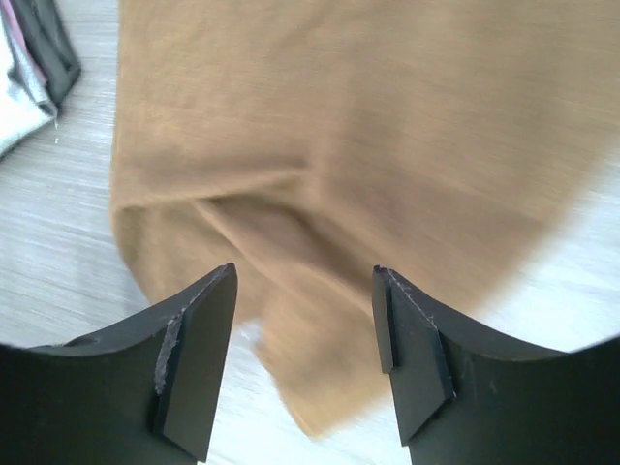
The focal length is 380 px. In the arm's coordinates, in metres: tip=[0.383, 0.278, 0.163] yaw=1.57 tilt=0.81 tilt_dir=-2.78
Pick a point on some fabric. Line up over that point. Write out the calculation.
Fabric: pixel (308, 142)
Where the gripper would land: (374, 232)
Error right in the image ≈ -0.051 m
Error up in the image ≈ 0.066 m
Image right, in the arm's axes = (cos(yaw), sin(yaw)) = (cos(1.57), sin(1.57)) = (0.001, 1.000)
Image up, in the arm's axes = (-sin(yaw), cos(yaw)) = (-1.000, 0.001)
Move = error right * image right + error up * image up = -0.051 * (0.001, 1.000) + 0.066 * (-1.000, 0.001) = (-0.066, -0.051) m
Goal = tip + move = (0.383, 0.278) + (-0.066, -0.051) = (0.317, 0.227) m
Length of the move = sqrt((-0.066)^2 + (-0.051)^2) = 0.083 m
Lined up before the move (within 0.02 m)? 0.083 >= 0.02, so no
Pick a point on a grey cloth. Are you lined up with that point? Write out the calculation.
Grey cloth: pixel (26, 107)
Where the gripper would land: (374, 232)
Error right in the image ≈ -0.303 m
Error up in the image ≈ 0.102 m
Image right, in the arm's axes = (cos(yaw), sin(yaw)) = (cos(1.57), sin(1.57)) = (0.001, 1.000)
Image up, in the arm's axes = (-sin(yaw), cos(yaw)) = (-1.000, 0.001)
Move = error right * image right + error up * image up = -0.303 * (0.001, 1.000) + 0.102 * (-1.000, 0.001) = (-0.102, -0.303) m
Goal = tip + move = (0.383, 0.278) + (-0.102, -0.303) = (0.281, -0.025) m
Length of the move = sqrt((-0.102)^2 + (-0.303)^2) = 0.320 m
Lined up (within 0.02 m)? 0.320 >= 0.02, so no
